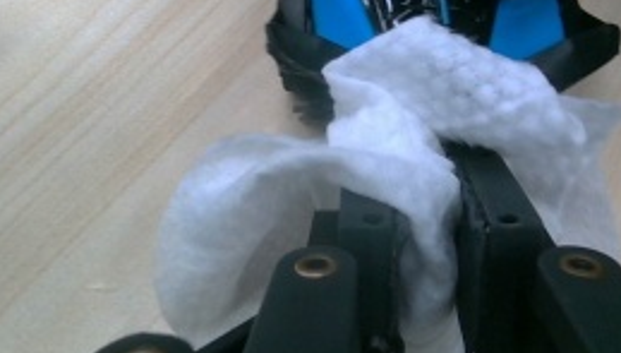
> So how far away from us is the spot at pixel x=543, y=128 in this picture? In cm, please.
Approximately 8.1 centimetres
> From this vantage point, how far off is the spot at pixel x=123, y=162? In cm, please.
Approximately 12.3 centimetres
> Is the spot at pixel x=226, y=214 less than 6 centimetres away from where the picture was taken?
No
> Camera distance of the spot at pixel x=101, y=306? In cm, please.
Approximately 11.0 centimetres
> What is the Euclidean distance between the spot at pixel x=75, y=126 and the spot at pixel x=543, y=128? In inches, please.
Approximately 4.1 inches
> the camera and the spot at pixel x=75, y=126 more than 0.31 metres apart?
No
